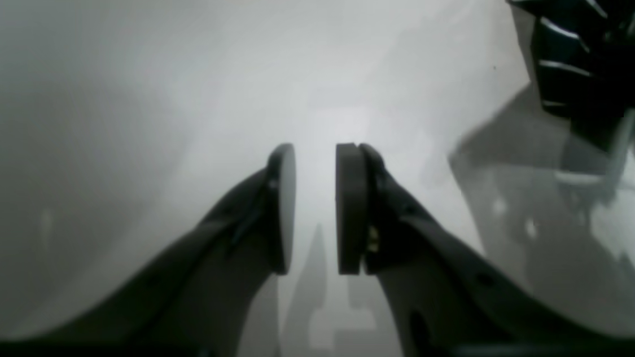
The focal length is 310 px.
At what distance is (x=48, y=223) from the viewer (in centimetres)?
16.7

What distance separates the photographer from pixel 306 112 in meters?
0.195

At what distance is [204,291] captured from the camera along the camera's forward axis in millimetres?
65

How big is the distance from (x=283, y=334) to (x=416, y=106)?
16.8 centimetres

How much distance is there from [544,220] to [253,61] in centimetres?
22.6

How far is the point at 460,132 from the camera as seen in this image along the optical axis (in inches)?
8.29

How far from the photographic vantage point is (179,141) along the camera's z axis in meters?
0.181

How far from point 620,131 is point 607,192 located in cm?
5.0

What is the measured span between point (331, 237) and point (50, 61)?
7.57 inches

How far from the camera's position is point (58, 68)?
176 millimetres

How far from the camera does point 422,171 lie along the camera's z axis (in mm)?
203

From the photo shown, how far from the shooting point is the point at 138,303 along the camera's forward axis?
55 mm

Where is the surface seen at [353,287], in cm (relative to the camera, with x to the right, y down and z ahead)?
(2.2, 6.7, 18.9)

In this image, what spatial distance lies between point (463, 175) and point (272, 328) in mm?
157

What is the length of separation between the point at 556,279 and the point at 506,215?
56 mm

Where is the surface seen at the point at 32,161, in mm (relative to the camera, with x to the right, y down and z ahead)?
(-157, -10, 169)

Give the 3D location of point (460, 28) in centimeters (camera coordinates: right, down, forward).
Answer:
(10.4, -11.0, 22.1)

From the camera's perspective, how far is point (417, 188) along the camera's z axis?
0.201 m
